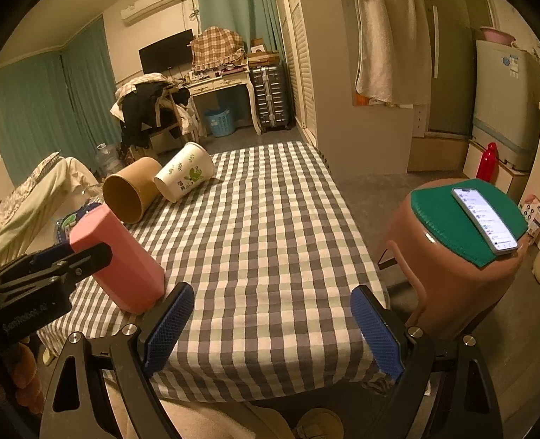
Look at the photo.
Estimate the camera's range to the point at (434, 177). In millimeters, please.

Maybe 1141 mm.

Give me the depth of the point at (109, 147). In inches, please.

83.0 in, roughly.

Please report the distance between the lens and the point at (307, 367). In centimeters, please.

Maybe 13.1 cm.

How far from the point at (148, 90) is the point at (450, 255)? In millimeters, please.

They're about 1803 mm apart.

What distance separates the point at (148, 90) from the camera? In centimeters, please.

Close to 120.0 cm.

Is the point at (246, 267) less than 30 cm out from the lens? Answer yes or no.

yes

